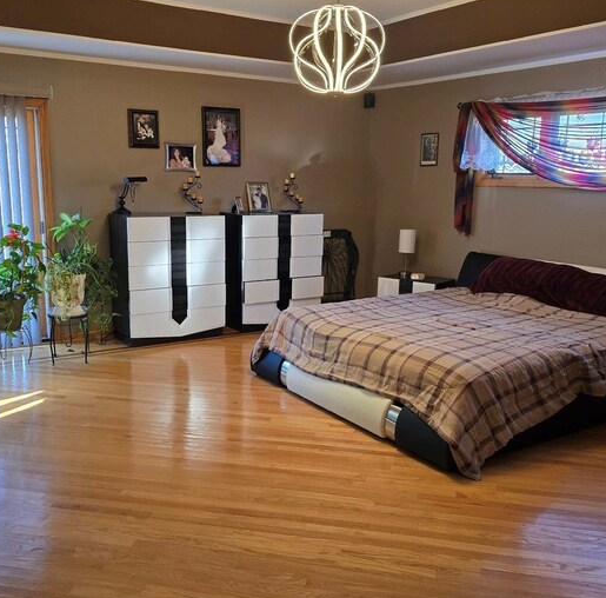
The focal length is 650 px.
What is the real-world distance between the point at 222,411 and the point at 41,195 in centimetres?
251

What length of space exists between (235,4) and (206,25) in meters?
0.31

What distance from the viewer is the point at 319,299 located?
6.38 meters

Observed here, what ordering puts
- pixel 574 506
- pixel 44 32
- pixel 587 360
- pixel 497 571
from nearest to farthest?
pixel 497 571 < pixel 574 506 < pixel 587 360 < pixel 44 32

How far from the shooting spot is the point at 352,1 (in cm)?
465

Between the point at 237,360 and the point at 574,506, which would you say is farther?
the point at 237,360

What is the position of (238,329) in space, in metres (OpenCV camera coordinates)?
(-0.60, 0.28, 6.03)

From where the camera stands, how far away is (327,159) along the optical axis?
6.65m

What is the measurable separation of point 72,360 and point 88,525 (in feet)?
8.37

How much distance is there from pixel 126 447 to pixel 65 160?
2830 millimetres

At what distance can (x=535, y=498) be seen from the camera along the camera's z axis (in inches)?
117

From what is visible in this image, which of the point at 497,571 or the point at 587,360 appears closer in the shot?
the point at 497,571

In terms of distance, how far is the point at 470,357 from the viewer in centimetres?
343

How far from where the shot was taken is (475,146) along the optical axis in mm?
5658

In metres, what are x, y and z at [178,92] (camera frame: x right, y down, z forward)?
(-1.09, -1.81, 5.68)

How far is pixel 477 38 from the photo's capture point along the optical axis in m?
4.60

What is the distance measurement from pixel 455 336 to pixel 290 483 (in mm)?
1430

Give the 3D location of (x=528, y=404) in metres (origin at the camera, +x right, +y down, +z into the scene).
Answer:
(1.19, 0.55, 3.38)

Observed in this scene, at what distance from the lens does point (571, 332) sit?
13.0 ft

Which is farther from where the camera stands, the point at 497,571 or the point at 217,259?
the point at 217,259

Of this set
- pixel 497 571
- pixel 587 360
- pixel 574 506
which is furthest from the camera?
pixel 587 360

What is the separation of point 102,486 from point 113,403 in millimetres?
1144

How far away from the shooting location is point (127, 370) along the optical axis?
4790mm
